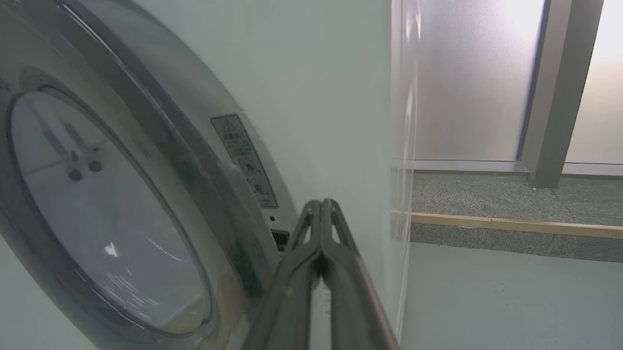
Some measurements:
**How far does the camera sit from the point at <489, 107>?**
0.976 metres

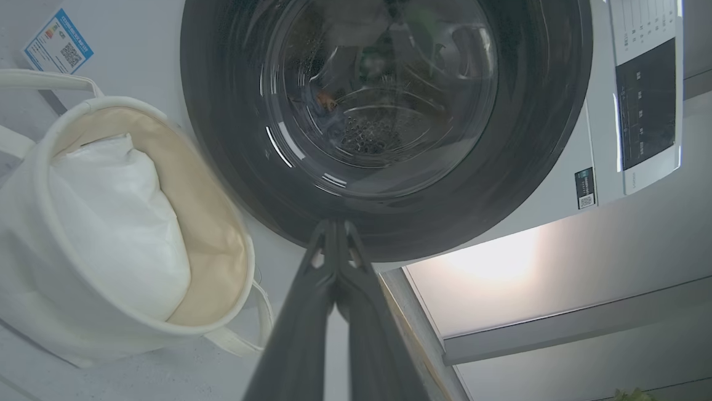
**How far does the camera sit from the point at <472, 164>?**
0.420 metres

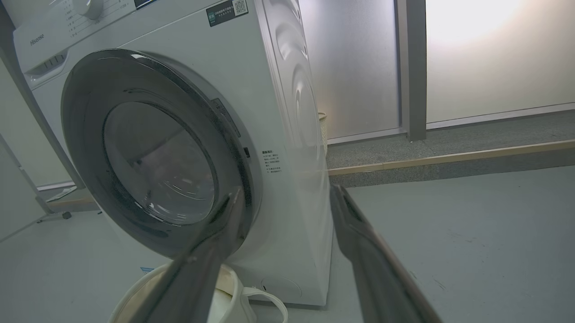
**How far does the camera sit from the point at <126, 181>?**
0.578 metres

